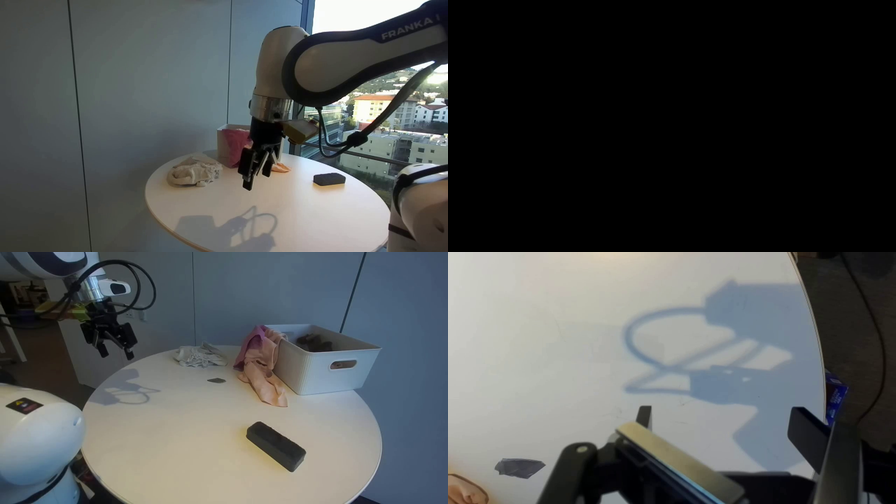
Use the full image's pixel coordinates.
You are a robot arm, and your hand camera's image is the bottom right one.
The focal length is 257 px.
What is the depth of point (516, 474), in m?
0.38
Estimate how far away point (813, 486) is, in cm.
8.8
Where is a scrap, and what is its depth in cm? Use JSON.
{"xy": [519, 467], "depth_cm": 37.0}
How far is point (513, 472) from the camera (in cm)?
37.4
